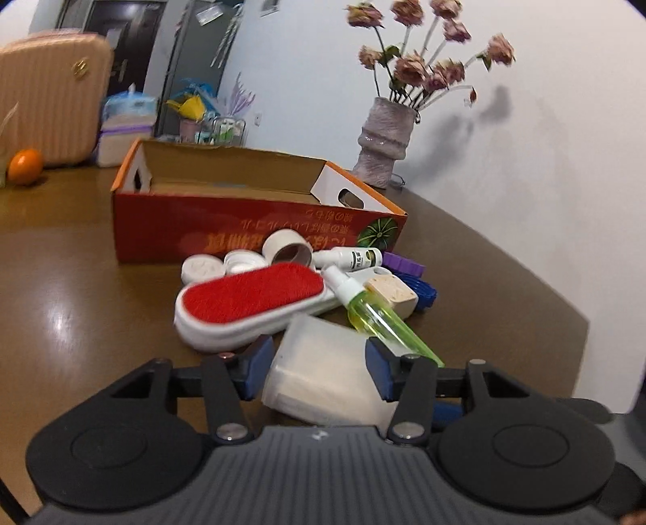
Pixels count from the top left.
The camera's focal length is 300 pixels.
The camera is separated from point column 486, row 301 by 40.3 centimetres.
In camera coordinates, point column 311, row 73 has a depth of 135.4 centimetres.
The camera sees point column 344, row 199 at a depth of 47.4 centimetres.
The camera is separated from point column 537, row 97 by 54.9 centimetres.
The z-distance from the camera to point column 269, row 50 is 170.1 centimetres.
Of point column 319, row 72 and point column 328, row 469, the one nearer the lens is point column 328, row 469.
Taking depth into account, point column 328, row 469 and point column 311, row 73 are 169.4 centimetres apart.
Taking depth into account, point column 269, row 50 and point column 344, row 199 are 193.5 centimetres apart.
